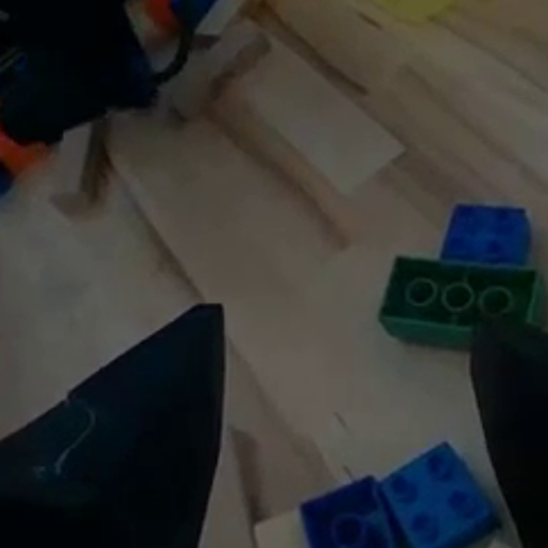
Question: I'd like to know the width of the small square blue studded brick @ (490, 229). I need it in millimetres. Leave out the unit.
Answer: 37

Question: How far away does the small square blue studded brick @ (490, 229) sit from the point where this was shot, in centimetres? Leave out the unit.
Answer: 32.4

